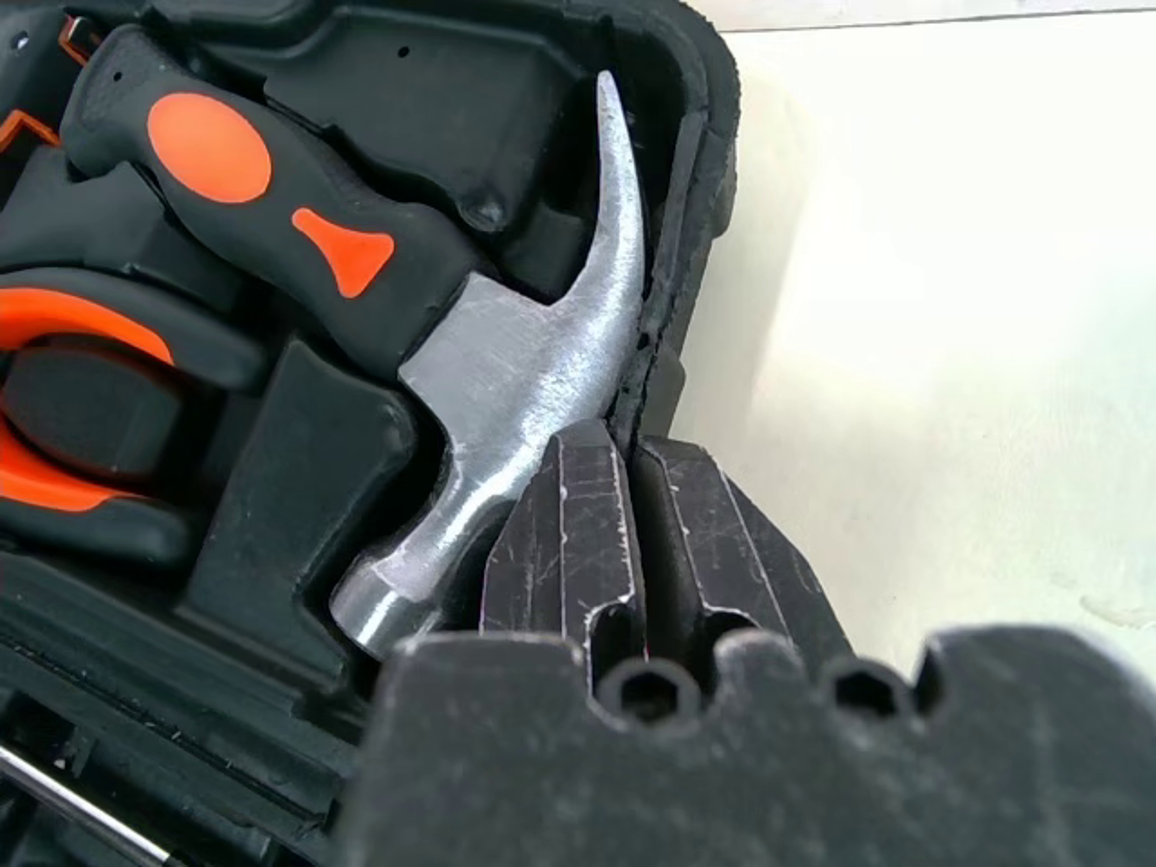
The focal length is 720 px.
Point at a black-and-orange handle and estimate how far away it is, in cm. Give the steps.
Position in the image: (380, 266)
Edges: (221, 255), (307, 132)
Apparent span = √((307 − 221)² + (255 − 132)²) = 150 px
Real span ≈ 2.7 cm
Distance from the camera = focal length × real span ÷ apparent span = 720 × 2.7 ÷ 150 = 13.0 cm
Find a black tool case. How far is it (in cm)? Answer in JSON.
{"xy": [194, 696], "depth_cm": 11.0}
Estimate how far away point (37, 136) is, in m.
0.14
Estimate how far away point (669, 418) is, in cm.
11.2
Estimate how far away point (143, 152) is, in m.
0.13
